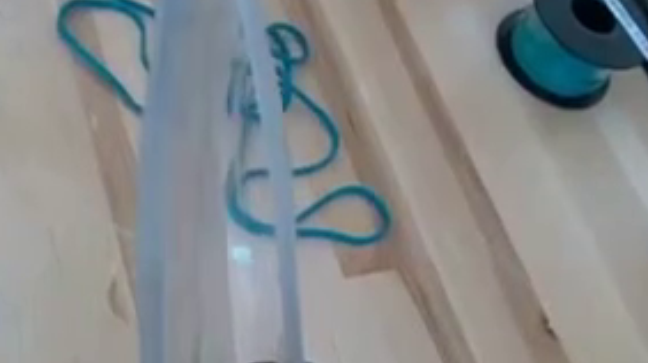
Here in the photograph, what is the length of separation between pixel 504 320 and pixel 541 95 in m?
0.14

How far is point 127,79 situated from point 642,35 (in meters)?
0.26

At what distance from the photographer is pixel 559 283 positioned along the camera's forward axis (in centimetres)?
34.7

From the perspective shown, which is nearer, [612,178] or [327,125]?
[327,125]

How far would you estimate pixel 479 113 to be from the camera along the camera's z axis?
0.39 meters

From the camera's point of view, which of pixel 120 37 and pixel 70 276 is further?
pixel 120 37

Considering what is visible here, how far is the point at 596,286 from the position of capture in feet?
1.16

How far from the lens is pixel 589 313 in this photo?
0.34 meters

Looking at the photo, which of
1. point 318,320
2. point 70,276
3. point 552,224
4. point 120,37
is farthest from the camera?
point 552,224

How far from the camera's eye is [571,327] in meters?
0.34

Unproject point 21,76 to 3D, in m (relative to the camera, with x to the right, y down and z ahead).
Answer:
(-0.126, -0.044, 0.302)

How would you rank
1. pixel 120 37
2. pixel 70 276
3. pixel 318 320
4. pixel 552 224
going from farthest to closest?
1. pixel 552 224
2. pixel 120 37
3. pixel 318 320
4. pixel 70 276

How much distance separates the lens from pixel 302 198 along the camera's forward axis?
1.051 ft

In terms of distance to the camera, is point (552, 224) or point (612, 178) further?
point (612, 178)

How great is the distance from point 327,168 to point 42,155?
0.12 m

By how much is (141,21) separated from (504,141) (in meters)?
0.18

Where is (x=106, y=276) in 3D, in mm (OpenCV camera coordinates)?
(-81, 35, 270)

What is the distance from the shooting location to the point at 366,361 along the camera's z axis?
29.1 centimetres

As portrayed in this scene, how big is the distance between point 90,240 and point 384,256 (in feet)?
0.40

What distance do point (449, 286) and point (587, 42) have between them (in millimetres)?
150

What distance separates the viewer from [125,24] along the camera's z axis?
0.34m

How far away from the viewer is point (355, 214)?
32.6 centimetres

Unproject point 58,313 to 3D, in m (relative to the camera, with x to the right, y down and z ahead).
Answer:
(-0.095, 0.047, 0.255)
